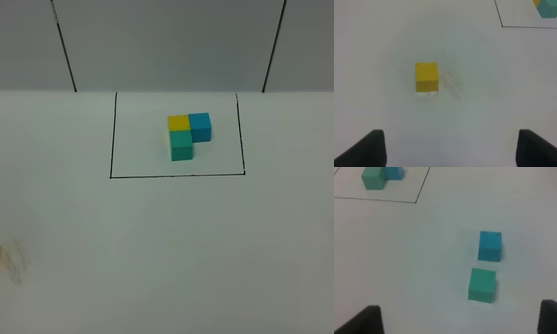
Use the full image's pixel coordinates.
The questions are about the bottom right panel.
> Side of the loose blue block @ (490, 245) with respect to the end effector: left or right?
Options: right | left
right
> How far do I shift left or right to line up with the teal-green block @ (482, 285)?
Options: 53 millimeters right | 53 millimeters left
53 millimeters right
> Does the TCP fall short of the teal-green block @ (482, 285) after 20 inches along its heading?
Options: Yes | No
No
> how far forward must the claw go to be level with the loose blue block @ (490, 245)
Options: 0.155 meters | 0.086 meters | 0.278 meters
0.278 meters
